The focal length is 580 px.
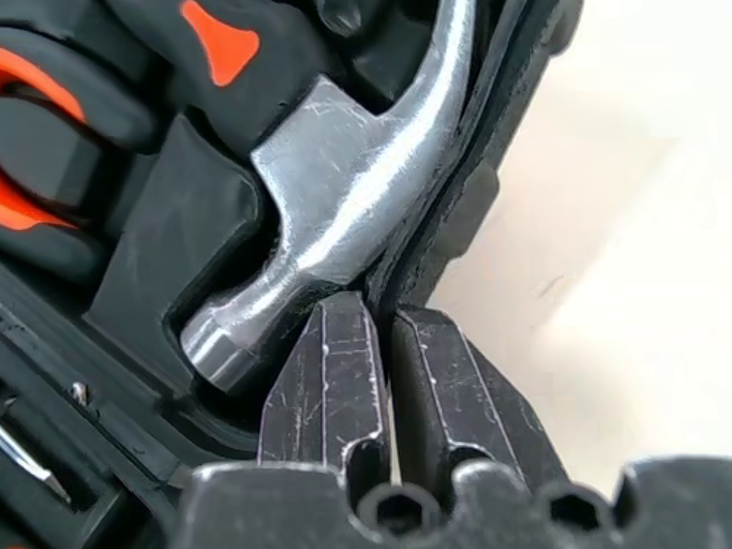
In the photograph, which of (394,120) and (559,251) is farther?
(559,251)

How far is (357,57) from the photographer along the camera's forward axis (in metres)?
0.11

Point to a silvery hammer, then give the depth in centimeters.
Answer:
[343,214], 10.1 centimeters

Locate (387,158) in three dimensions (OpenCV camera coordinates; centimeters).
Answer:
(0.4, -1.9, 9.8)

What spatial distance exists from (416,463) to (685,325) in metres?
0.10

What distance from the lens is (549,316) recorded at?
148 mm

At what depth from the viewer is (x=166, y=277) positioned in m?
0.12

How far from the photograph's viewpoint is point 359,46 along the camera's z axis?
0.347 feet

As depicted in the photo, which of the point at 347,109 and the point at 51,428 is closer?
the point at 347,109

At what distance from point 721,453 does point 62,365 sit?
145mm

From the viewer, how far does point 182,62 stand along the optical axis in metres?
0.12

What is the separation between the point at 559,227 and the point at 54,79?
0.13 metres

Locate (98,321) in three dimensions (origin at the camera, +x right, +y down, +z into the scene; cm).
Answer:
(-5.7, 1.0, 12.2)

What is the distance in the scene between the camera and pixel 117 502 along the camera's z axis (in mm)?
129

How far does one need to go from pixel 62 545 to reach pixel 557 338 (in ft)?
0.43

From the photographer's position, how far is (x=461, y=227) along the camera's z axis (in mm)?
107

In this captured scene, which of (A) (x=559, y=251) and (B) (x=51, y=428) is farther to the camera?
(A) (x=559, y=251)

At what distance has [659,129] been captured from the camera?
0.16 meters
